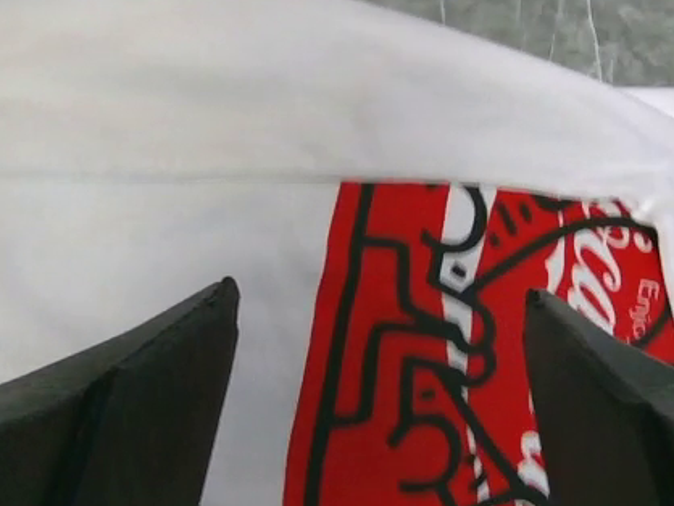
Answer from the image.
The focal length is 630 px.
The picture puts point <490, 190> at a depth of 0.320 m.
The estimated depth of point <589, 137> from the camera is 0.340 m.
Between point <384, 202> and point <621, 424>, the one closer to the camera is point <621, 424>.
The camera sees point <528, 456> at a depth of 0.320 m.
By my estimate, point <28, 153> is 0.259 m from the camera.
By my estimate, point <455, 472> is 0.307 m from the camera.
